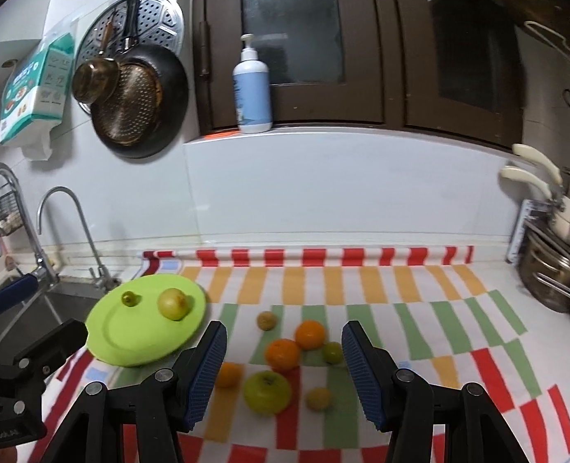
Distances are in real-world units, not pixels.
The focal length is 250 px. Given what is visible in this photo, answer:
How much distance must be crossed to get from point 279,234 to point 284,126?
21.0 cm

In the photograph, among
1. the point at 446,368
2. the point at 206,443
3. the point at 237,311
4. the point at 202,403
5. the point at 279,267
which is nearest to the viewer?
the point at 202,403

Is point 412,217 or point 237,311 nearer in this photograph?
point 237,311

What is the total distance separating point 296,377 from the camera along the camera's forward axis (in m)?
0.26

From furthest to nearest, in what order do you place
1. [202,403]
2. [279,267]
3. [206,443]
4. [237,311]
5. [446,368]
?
[279,267] > [237,311] > [446,368] > [206,443] > [202,403]

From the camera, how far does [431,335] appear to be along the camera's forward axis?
0.972 feet

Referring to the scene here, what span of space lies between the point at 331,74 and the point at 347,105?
7.0 cm

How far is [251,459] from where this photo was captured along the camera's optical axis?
0.551 feet

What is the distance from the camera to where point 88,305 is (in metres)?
0.41

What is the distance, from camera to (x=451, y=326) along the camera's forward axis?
304mm

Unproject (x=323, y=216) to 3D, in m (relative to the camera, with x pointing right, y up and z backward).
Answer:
(0.070, 0.029, -0.461)

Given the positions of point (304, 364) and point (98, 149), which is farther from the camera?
point (98, 149)

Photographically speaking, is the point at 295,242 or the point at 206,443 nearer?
the point at 206,443

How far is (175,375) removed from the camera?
0.07 meters

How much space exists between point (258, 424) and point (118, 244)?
515mm

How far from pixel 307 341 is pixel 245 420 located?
121 mm

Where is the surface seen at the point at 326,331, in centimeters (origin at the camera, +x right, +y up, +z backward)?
(5.8, -13.8, -32.9)

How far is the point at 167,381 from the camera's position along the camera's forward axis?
6.4cm

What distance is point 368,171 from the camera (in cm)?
41.8

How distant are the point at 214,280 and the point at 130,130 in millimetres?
322

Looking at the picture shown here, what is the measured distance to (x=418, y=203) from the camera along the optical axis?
43.4 centimetres

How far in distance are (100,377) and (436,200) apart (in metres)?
0.64

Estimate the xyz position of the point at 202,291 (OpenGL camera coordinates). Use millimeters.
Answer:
(-137, -97, -394)
